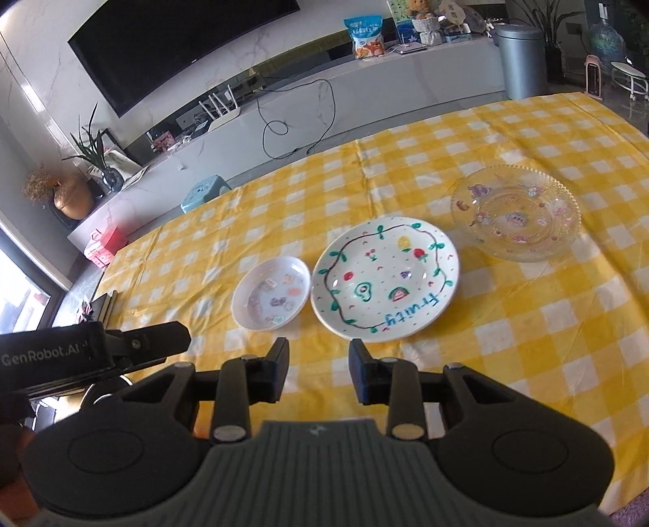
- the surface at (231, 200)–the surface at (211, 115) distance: 130 cm
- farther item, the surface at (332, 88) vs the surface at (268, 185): The surface at (332, 88)
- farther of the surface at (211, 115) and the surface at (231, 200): The surface at (211, 115)
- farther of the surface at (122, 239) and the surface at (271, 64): The surface at (122, 239)
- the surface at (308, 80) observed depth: 130 cm
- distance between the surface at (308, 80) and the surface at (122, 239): 154 cm
